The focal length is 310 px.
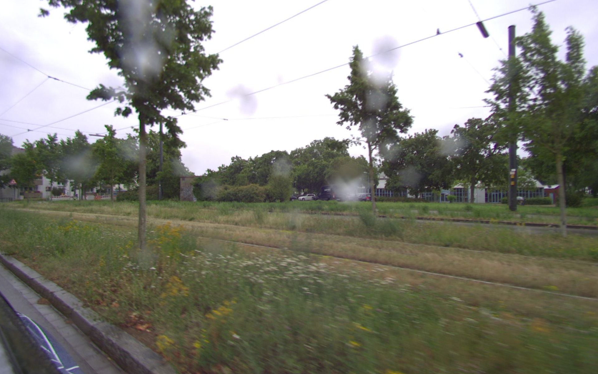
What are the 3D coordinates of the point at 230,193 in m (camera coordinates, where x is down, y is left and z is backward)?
(0.71, 7.41, -34.00)

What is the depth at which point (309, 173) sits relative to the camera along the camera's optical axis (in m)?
71.9

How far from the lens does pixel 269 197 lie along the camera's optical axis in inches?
1360

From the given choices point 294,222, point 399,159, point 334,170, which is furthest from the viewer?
point 334,170

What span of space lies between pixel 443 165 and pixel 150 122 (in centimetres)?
4098

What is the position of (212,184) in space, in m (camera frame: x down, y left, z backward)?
(-0.30, 10.11, -36.31)

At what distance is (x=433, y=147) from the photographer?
1590 inches

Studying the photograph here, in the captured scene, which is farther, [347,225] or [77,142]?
[77,142]

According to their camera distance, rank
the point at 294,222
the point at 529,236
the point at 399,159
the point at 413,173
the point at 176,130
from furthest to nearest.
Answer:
the point at 399,159, the point at 413,173, the point at 294,222, the point at 529,236, the point at 176,130

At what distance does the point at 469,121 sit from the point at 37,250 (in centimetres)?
3773

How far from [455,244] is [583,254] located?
265 centimetres

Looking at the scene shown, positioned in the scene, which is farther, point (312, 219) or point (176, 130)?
point (312, 219)

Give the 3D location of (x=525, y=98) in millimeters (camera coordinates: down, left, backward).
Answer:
(-2708, -7157, -9967)

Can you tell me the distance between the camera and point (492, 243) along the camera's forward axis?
28.1ft

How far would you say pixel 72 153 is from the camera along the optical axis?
29673mm

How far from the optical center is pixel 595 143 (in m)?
27.7

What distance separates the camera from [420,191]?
43912 mm

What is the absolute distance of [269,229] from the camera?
490 inches

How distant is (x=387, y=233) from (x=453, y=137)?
30.1 meters

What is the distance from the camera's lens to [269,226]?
528 inches

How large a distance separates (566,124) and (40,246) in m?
13.7

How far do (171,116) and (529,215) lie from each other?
16624mm

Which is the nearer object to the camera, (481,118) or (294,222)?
(294,222)
